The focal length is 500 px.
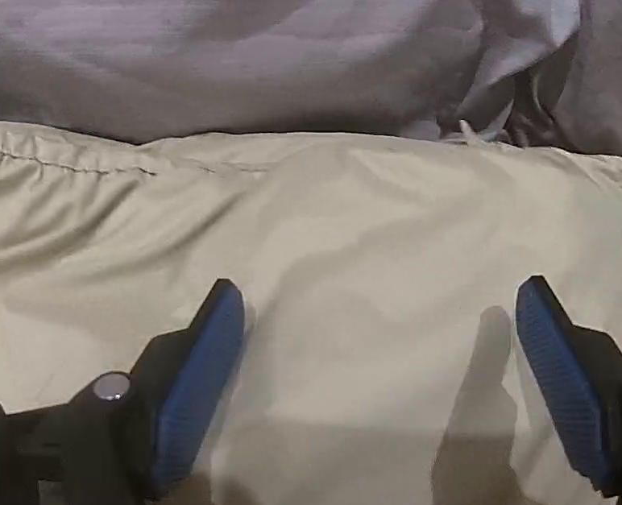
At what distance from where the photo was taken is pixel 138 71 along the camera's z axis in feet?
0.593

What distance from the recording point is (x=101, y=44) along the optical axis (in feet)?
0.557

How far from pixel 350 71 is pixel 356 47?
0.012 m

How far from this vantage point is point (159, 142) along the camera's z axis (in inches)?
8.03

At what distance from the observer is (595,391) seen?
0.213 feet

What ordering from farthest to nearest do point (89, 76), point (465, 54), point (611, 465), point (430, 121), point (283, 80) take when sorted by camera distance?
point (430, 121), point (465, 54), point (283, 80), point (89, 76), point (611, 465)

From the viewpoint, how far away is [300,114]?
8.84 inches

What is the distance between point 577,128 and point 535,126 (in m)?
0.028

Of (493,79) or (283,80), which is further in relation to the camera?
(493,79)

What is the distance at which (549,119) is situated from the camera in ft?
0.915

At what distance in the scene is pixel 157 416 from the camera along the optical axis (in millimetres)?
71

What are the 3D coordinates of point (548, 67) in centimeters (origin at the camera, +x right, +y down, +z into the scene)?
(14.2, -10.9, 25.7)

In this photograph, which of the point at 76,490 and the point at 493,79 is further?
the point at 493,79

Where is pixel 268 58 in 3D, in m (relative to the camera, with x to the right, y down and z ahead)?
(-0.019, -0.079, 0.194)

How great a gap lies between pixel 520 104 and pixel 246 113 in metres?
0.175

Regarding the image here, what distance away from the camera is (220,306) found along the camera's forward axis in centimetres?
9.5

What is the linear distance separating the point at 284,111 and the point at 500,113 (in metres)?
0.141

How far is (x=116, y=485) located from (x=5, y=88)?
18.9cm

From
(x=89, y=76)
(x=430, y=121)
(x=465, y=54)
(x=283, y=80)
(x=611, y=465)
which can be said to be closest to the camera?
(x=611, y=465)

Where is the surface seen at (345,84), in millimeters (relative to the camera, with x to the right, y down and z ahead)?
(15, -76, 217)

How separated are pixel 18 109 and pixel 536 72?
28.4 cm

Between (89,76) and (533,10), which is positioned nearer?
(89,76)

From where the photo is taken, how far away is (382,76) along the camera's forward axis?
222 millimetres
